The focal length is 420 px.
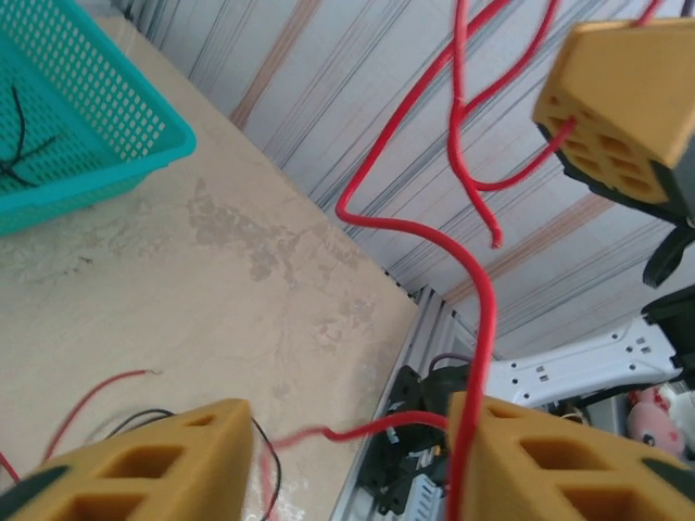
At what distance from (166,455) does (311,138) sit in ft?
2.392

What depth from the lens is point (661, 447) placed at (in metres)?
0.782

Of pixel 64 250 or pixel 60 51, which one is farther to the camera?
pixel 60 51

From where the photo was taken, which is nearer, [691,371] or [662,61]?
[662,61]

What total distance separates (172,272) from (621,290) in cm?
68.5

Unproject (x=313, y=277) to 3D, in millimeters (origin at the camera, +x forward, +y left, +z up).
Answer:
(635, 45, -29)

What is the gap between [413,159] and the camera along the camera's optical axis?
70.6cm

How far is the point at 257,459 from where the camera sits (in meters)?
0.434

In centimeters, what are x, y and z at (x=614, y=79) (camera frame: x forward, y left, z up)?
(11.3, -7.3, 4.8)

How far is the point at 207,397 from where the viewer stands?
43.9 centimetres

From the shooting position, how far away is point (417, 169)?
2.337 feet

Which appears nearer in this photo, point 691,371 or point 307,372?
point 691,371

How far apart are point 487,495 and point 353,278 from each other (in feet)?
2.039

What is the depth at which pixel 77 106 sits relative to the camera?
1.698 ft

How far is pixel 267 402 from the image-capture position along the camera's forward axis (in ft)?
1.566

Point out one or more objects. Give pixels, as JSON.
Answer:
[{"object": "red cable", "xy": [484, 364]}]

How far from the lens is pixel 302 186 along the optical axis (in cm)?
81.1

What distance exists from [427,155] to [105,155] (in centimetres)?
46.8
